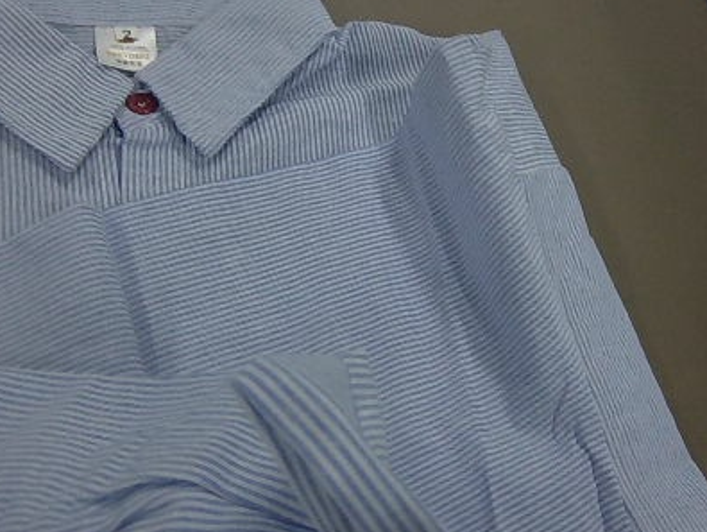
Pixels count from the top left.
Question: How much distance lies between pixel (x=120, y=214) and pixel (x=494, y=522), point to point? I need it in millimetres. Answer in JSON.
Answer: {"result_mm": 188}

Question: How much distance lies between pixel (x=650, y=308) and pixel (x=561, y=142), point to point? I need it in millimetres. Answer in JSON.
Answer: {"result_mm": 96}

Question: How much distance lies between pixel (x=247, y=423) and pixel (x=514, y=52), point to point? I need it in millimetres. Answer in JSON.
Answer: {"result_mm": 255}

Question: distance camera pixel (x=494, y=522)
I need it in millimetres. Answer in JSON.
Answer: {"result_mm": 311}

